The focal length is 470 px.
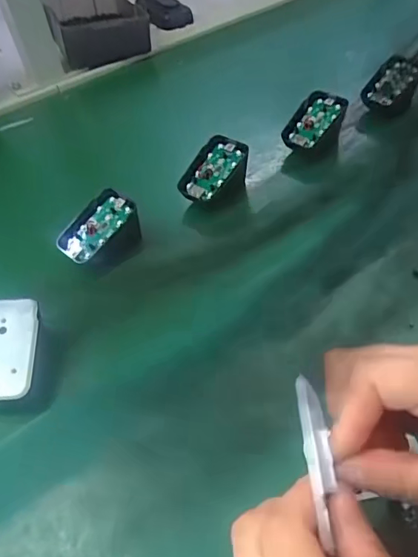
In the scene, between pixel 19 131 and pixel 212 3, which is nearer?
pixel 19 131

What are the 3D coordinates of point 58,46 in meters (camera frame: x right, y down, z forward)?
(-0.184, -0.283, 0.599)

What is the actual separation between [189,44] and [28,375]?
0.52 metres

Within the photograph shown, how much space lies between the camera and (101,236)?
397 mm

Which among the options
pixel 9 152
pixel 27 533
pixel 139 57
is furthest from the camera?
pixel 139 57

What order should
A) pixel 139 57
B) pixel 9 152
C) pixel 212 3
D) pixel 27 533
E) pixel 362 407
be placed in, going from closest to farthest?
1. pixel 362 407
2. pixel 27 533
3. pixel 9 152
4. pixel 139 57
5. pixel 212 3

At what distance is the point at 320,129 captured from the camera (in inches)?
18.70

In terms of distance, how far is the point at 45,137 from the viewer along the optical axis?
0.58 metres

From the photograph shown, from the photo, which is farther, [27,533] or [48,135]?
[48,135]

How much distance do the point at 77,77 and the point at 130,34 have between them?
0.09 metres

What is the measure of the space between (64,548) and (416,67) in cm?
55.7

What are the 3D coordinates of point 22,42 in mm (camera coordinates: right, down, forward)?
(-216, -273, 570)

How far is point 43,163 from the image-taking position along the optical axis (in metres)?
0.60

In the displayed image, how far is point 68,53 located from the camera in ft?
1.99

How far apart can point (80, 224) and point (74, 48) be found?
0.31 meters

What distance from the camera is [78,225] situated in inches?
16.12

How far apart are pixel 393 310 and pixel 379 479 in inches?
7.74

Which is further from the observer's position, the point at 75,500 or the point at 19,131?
the point at 19,131

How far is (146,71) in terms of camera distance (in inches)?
25.67

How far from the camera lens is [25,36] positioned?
0.56 metres

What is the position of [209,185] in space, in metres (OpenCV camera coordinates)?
(0.001, -0.085, 0.437)

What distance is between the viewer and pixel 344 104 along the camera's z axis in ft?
1.58

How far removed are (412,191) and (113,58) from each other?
41.5cm
